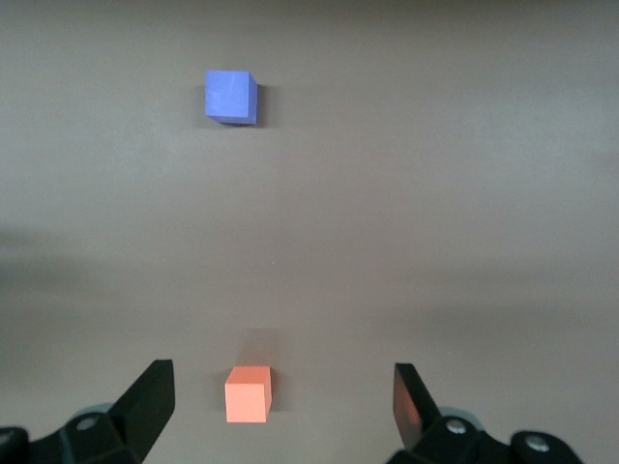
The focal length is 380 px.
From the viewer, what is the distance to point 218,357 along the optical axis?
24.45 inches

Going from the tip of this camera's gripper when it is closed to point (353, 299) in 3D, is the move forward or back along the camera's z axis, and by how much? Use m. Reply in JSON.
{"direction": "forward", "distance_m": 0.435}

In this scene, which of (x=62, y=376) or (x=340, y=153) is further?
(x=62, y=376)

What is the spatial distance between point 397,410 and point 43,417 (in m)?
0.756

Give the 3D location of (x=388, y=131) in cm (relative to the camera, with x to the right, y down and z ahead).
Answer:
(11.5, -15.3, 56.3)

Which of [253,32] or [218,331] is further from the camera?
[218,331]

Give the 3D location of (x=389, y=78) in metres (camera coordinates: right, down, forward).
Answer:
(0.115, -0.230, 0.553)

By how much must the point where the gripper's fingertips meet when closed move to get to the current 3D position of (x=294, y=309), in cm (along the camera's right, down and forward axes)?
(-1.7, 6.3, 44.1)

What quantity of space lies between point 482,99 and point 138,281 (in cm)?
60.6

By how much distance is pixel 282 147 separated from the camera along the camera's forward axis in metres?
0.572

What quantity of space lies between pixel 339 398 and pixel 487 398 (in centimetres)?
24.4

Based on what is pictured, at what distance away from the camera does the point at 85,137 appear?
58.0cm

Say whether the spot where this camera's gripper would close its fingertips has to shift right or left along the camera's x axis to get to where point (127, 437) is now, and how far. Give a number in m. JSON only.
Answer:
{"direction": "left", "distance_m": 0.047}

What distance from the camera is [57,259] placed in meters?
0.608

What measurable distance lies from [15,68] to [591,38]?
85.8 cm

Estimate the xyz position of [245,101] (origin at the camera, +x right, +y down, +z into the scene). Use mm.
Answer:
(-92, -180, 512)

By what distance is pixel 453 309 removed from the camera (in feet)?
1.953

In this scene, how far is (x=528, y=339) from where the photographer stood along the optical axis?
1.960 ft

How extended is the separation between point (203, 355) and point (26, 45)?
55.3cm

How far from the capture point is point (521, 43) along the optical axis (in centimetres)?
54.0

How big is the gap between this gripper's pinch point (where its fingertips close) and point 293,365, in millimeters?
482

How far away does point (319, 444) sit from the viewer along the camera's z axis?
2.084 ft

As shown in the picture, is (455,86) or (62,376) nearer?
(455,86)

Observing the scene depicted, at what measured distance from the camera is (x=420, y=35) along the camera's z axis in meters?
0.543

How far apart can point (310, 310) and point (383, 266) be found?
0.136 meters
